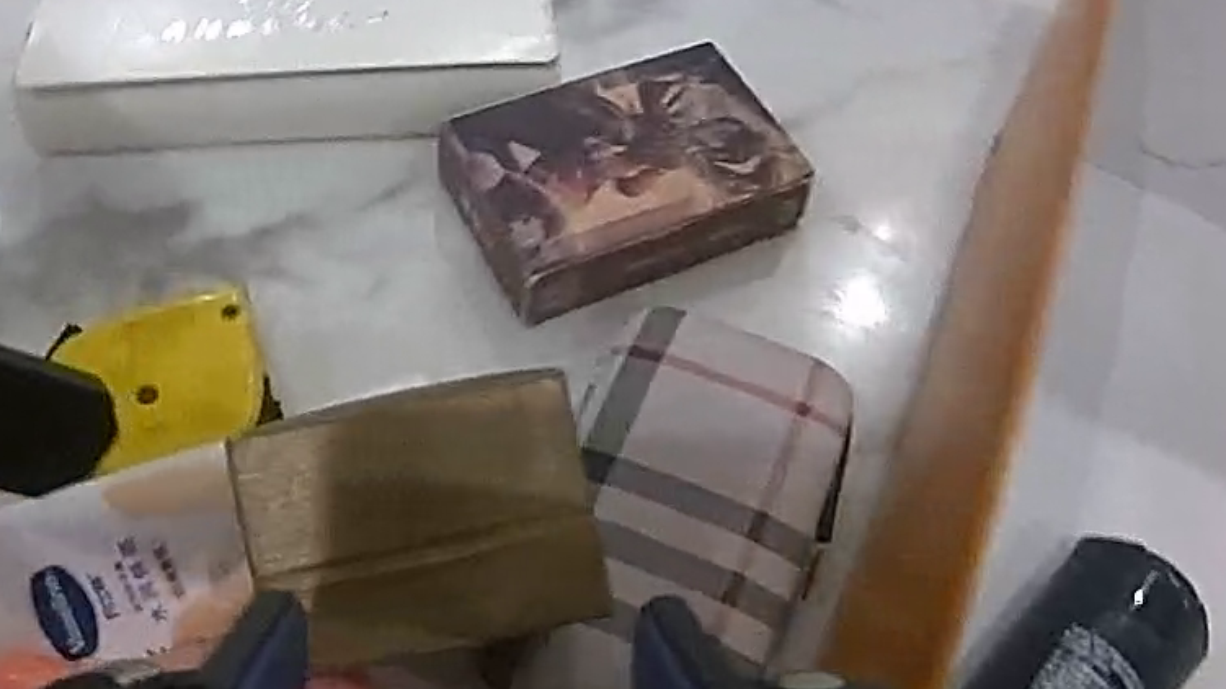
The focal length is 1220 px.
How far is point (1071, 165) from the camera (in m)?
0.194
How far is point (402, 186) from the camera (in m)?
0.344
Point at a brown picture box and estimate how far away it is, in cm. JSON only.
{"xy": [626, 180], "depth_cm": 31.5}
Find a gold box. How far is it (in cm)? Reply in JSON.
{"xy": [413, 521], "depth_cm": 19.5}
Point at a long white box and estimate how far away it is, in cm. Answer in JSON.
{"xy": [281, 48], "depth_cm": 33.3}
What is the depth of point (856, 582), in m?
0.259
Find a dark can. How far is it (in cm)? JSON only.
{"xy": [1097, 622], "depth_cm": 23.6}
